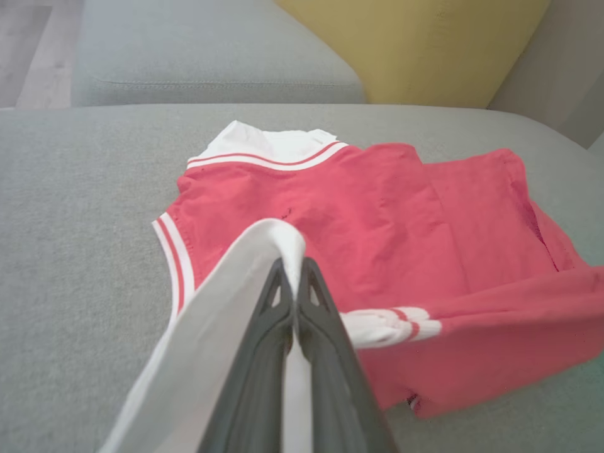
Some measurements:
### From where the camera stands, is point (12, 162) or the grey back cushion at (206, 57) closer? Answer in a sentence.
Point (12, 162) is the nearer one.

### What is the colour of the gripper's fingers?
Dark grey

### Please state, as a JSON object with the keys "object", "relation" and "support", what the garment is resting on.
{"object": "garment", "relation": "on", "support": "sofa seat"}

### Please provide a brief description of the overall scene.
A garment in red and white lies on the grey seat of what appears to be a sofa, with a grey cushion and a yellow one behind it. In the foreground, a dark two-fingered gripper is holding a white part of the fabric. A small area of pale flooring is visible in the upper left corner.

### From this vantage point, how far off is the yellow cushion at (413, 44) (m)? Roughly is fine. Answer in a sentence.
The yellow cushion at (413, 44) sits about 0.62 metres away.

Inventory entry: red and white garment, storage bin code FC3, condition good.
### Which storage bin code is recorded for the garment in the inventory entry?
The recorded storage bin code is FC3.

